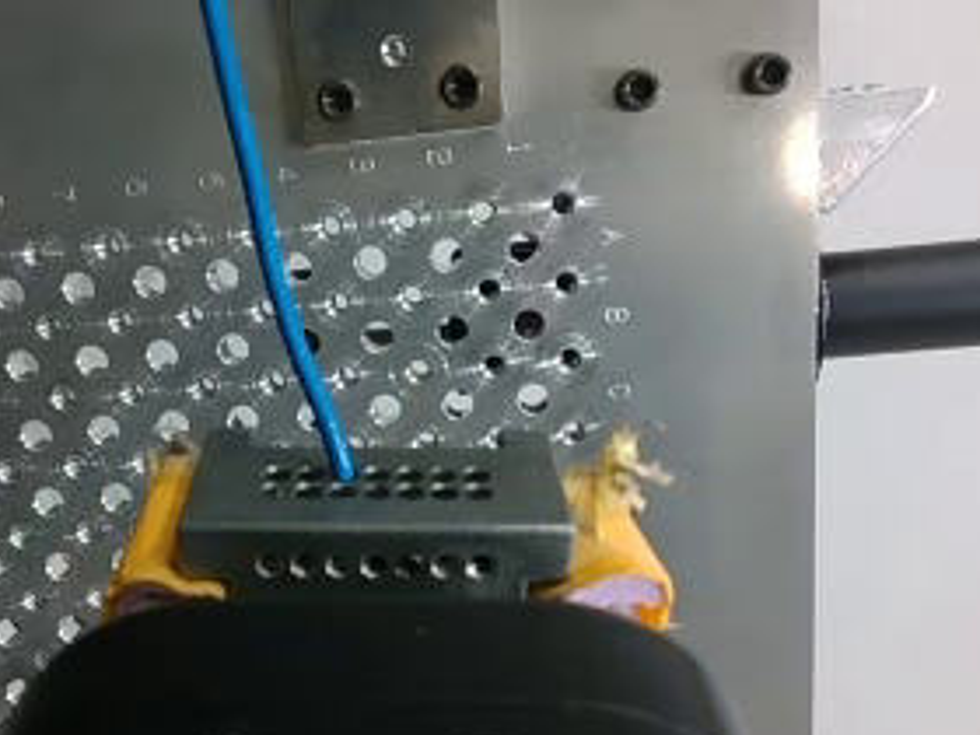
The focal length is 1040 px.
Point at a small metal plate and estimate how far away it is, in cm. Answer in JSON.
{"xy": [383, 47], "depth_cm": 25.8}
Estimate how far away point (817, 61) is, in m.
0.253
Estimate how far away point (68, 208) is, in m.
0.281
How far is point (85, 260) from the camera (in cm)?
28.4
